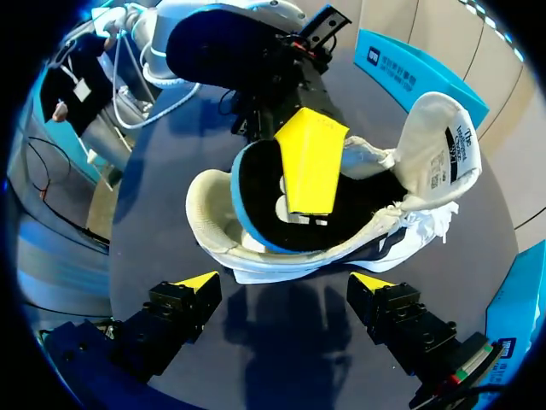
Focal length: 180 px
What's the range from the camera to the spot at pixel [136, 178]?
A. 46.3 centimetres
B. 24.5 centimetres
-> B
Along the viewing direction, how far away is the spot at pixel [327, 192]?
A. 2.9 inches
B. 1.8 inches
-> A
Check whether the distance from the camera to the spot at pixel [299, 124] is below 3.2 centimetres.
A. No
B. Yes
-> A
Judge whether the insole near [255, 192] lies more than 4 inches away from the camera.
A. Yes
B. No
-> B
